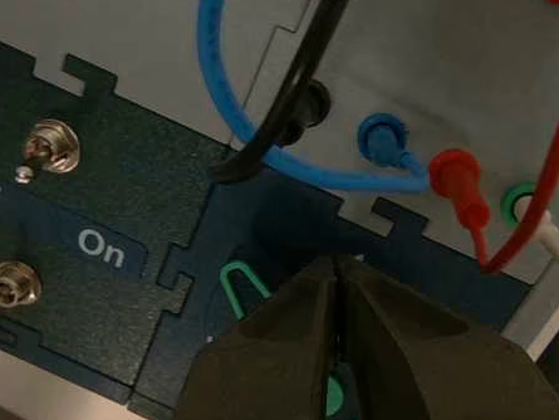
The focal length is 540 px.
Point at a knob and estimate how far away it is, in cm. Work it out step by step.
Pixel: (52, 145)
Endpoints: (23, 154), (78, 139)
Size in the image = √((78 − 23)² + (154 − 139)²) = 57 px
True size ≈ 1.6 cm
Distance from the camera = focal length × true size / size in the image = 540 × 1.6 / 57 = 15.2 cm
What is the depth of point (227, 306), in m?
0.174
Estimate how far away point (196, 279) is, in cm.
17.3
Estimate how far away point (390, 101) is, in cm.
14.6
